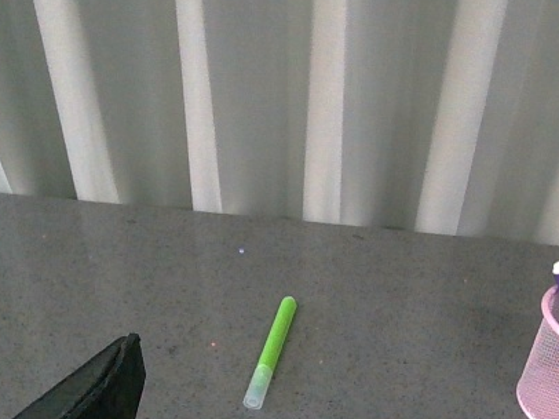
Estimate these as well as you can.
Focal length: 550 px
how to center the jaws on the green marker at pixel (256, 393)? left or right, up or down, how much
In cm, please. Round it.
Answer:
left by 5, down by 26
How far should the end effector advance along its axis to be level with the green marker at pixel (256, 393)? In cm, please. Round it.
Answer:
25
